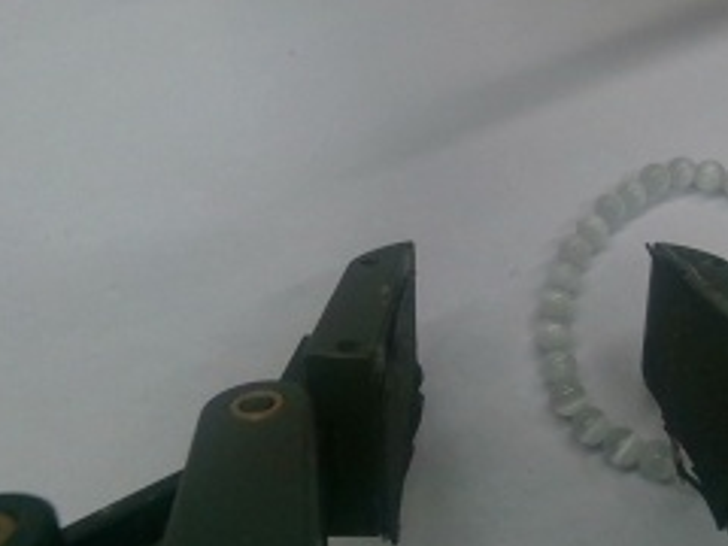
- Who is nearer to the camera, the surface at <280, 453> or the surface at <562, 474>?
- the surface at <280, 453>
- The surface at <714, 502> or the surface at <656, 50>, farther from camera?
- the surface at <656, 50>
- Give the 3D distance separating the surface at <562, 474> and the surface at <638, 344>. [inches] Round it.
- 1 inch
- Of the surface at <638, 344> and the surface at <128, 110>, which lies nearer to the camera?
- the surface at <638, 344>
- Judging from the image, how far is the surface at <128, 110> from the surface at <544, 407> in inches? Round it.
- 4 inches
